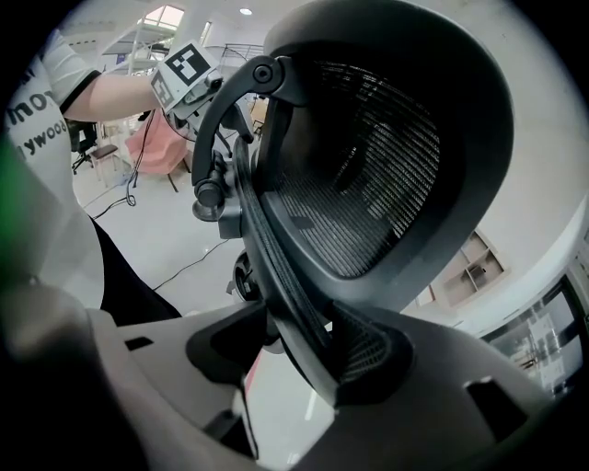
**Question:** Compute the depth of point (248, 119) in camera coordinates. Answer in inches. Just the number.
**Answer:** 8.4

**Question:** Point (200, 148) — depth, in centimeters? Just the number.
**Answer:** 17.1

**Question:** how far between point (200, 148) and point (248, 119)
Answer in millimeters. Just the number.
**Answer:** 112

